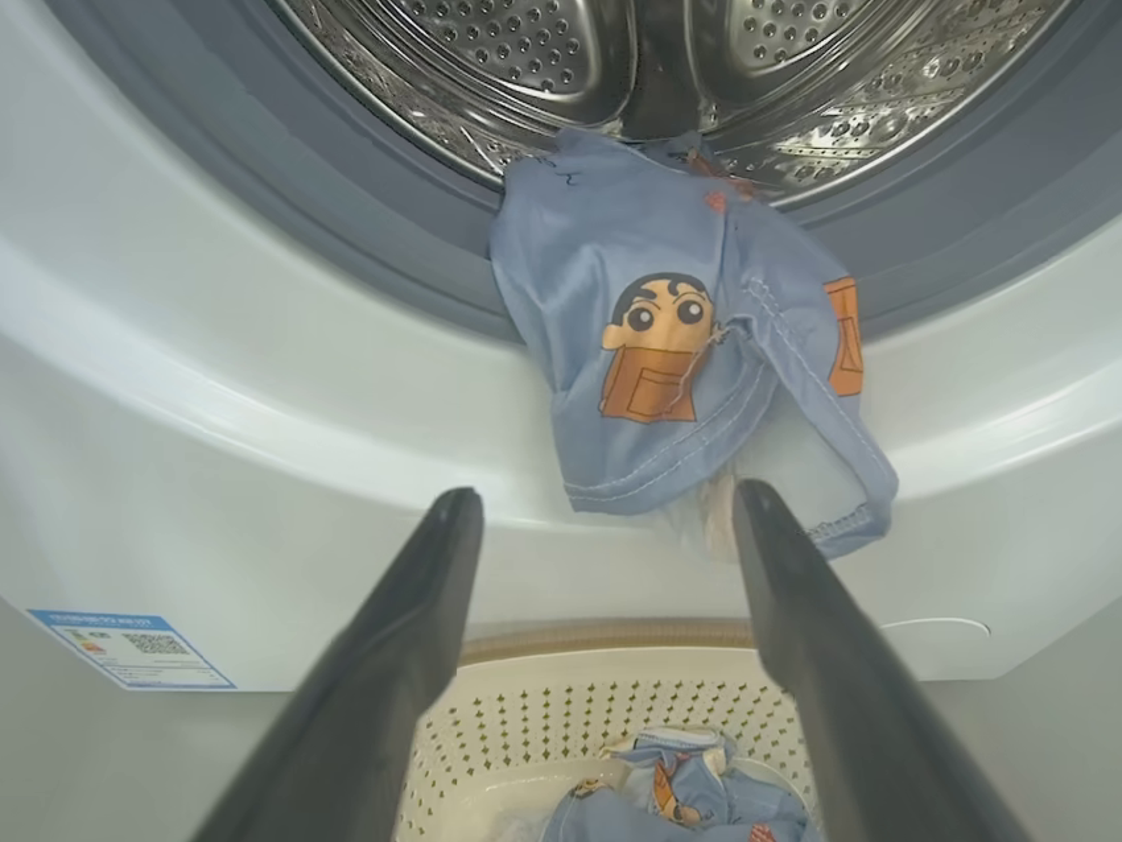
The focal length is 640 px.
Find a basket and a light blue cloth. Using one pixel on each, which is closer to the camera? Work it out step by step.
Basket: at (552, 696), depth: about 34.7 cm
Light blue cloth: at (675, 293), depth: about 19.5 cm
Depths: 19.5 < 34.7
Closer to the camera: light blue cloth
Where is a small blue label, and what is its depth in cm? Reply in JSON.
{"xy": [135, 647], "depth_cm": 33.9}
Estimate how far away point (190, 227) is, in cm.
17.9
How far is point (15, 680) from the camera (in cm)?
39.4
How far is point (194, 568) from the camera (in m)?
0.28
